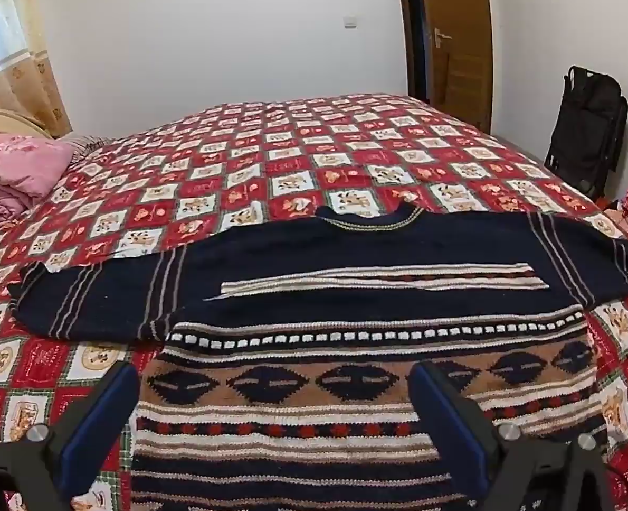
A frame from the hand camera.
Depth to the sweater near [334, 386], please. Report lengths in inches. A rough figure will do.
about 10 inches
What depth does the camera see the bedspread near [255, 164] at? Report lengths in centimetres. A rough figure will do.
about 70 centimetres
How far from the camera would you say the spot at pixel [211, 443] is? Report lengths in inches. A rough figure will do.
about 9 inches
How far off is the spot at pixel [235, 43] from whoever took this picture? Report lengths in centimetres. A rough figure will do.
about 181 centimetres
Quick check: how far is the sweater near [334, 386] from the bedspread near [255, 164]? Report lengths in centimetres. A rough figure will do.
about 56 centimetres
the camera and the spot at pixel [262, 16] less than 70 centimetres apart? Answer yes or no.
no
